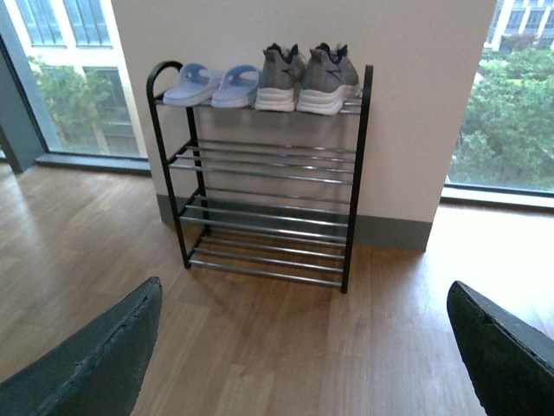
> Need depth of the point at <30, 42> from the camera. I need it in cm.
approx. 150.1 centimeters
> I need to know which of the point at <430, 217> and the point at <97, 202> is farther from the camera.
the point at <97, 202>
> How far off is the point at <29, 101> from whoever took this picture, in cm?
approx. 165.0 centimeters
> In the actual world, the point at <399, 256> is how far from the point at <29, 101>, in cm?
approx. 181.3 centimeters
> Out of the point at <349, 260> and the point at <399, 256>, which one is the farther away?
the point at <399, 256>
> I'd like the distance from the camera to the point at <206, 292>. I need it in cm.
approx. 103.7 centimeters
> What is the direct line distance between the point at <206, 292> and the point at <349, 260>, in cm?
approx. 43.4 centimeters
